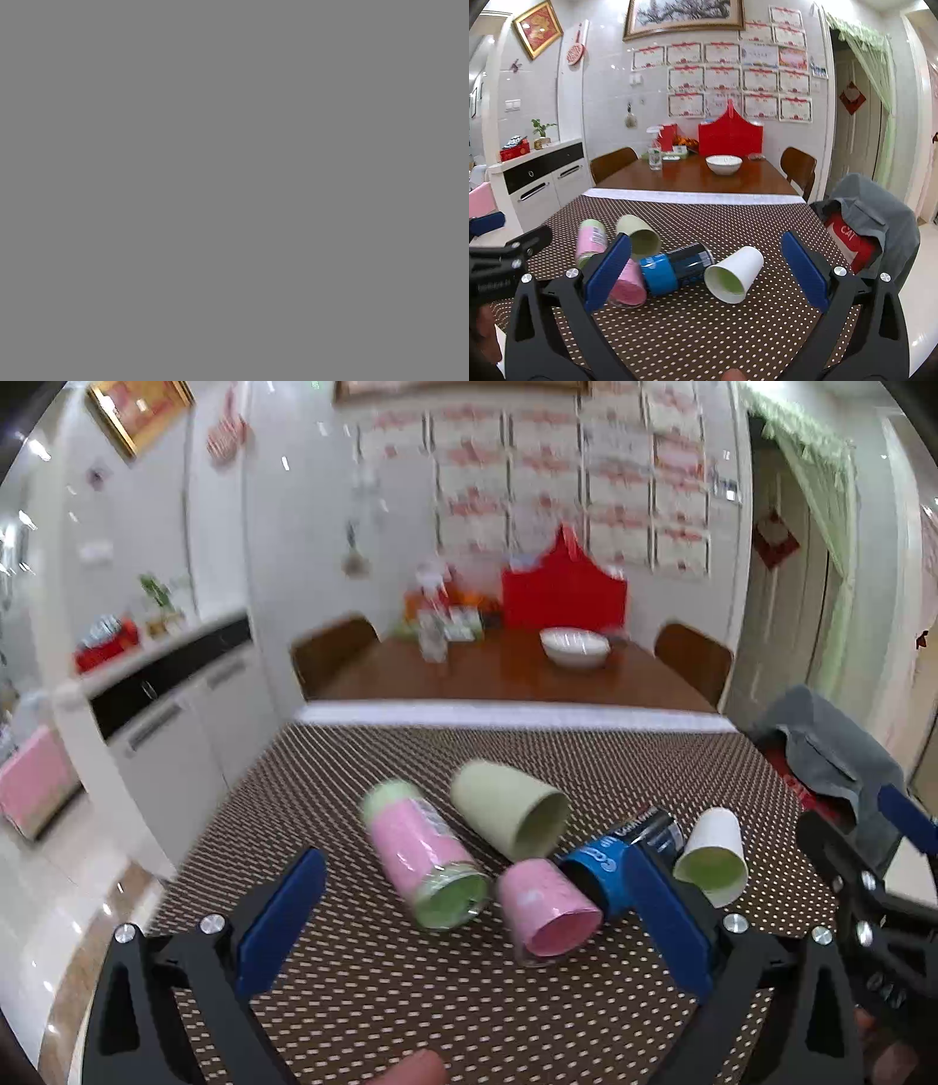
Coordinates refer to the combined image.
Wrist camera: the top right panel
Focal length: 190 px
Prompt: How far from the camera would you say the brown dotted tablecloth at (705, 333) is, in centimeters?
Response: 21.2 cm

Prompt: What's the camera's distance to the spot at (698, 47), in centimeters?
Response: 108.7 cm

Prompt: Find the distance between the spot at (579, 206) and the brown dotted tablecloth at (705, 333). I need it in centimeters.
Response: 57.2 cm

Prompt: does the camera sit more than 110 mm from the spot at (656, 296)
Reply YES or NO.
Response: YES

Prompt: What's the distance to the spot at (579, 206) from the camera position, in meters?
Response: 0.553 m

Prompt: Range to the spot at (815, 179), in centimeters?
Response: 139.5 cm

